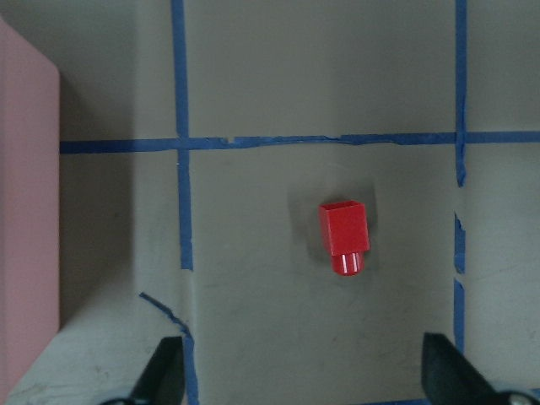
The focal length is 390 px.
How much left-right adjustment before the fingers are lined up with the red block at (343,221)? Roughly is fine.
Lining my fingers up with the red block at (343,221) takes a sideways move of 43 mm right.
vertical offset of the red block at (343,221) from the tool axis in the gripper's frame? Roughly is fine.
The gripper's vertical error to the red block at (343,221), expressed in its own frame, is 27 mm up.
Forward distance along the gripper's pointing direction, fingertips to the red block at (343,221)? Roughly is fine.
To be level with the red block at (343,221), the gripper must still advance 147 mm.
